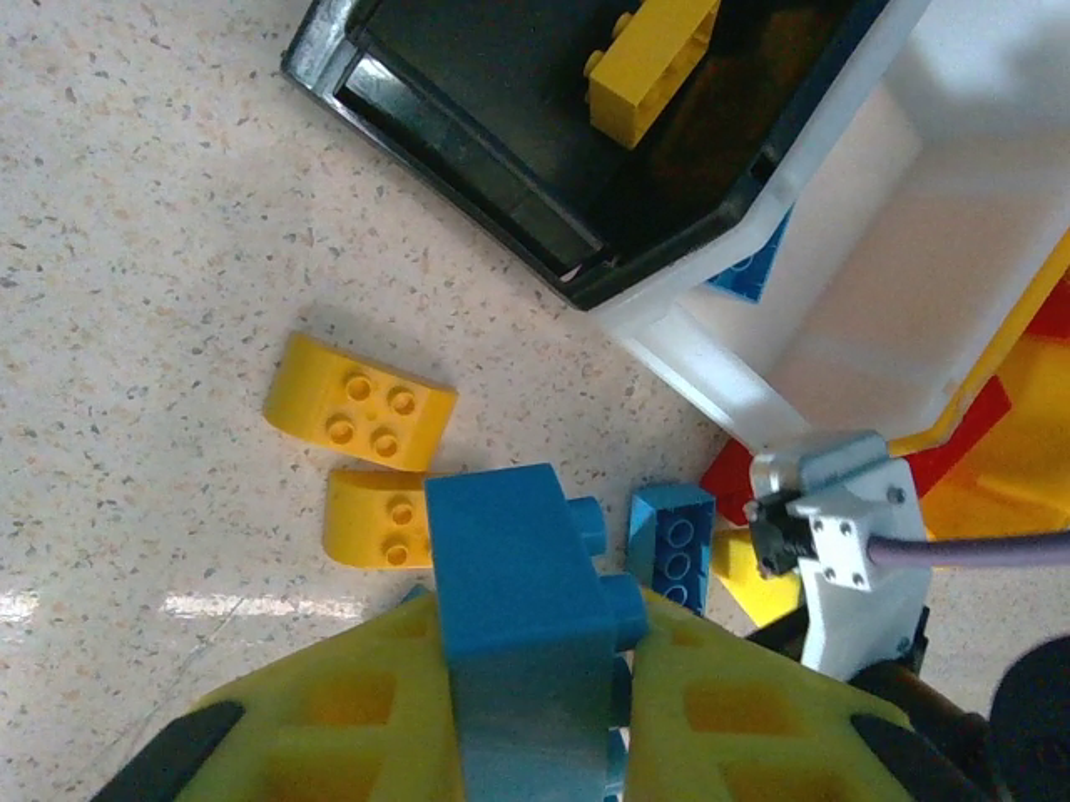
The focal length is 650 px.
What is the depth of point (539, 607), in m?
0.076
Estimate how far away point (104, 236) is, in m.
0.197
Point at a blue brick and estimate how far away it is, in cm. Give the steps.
Pixel: (671, 530)
Opposite edges: (629, 543), (709, 551)
Apparent span = sqrt((709 - 629)**2 + (551 - 543)**2) = 80 px
Physical span ~ 3.6 cm
Distance = focal length * physical span / apparent span = 650 * 3.6 / 80 = 29.2 cm
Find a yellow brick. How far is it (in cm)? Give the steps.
Pixel: (365, 410)
Opposite edges: (276, 377), (439, 437)
Apparent span = sqrt((439 - 276)**2 + (437 - 377)**2) = 174 px
Physical span ~ 6.0 cm
Distance = focal length * physical span / apparent span = 650 * 6.0 / 174 = 22.4 cm
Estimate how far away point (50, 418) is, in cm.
20.4
